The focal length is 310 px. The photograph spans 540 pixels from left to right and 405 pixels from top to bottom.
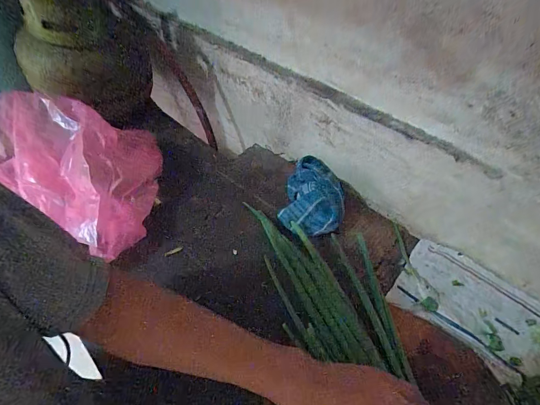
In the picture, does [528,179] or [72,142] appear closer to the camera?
[528,179]

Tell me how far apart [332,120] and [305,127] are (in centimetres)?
7.9

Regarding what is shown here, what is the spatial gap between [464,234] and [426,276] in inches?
3.60

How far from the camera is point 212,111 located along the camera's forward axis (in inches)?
31.74

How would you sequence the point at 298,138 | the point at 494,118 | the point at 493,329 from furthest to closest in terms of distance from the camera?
the point at 298,138
the point at 493,329
the point at 494,118

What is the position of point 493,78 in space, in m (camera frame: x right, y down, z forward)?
(0.260, -0.145, 0.357)

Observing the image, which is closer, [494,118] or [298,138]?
[494,118]

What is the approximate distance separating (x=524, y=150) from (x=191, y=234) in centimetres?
48.4

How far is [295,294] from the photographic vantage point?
406mm

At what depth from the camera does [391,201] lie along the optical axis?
21.34 inches

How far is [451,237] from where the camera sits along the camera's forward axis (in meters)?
0.502

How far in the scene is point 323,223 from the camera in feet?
1.704

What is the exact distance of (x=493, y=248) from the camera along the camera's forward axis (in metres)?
0.458

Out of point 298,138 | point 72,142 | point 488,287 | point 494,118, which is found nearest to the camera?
point 494,118

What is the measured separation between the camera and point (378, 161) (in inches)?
20.37

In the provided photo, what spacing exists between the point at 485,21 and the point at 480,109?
9.9cm

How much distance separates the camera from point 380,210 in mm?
566

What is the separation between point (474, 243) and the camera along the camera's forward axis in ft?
1.563

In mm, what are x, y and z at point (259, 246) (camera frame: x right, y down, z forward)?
(-17, 71, 496)

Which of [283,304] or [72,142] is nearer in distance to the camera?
[283,304]

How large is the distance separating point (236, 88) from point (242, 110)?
55 mm

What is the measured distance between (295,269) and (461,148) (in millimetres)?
281

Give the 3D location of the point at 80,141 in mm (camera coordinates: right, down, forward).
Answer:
(-332, -107, 537)
